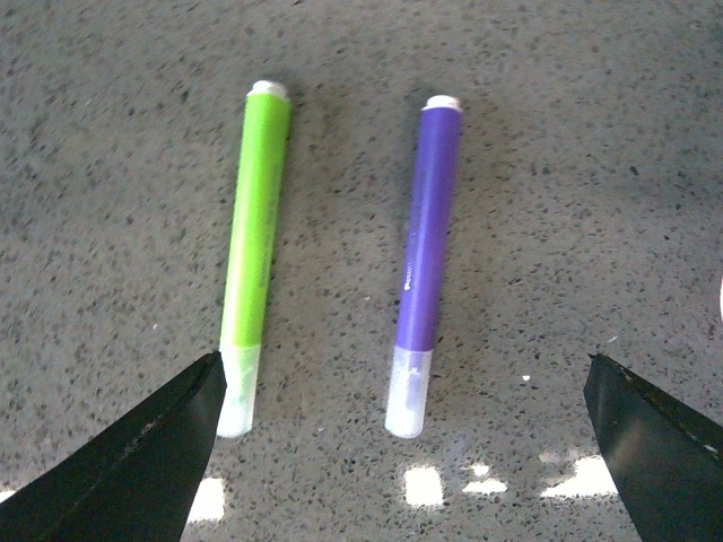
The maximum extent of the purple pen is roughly five inches.
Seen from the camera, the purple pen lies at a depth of seven inches.
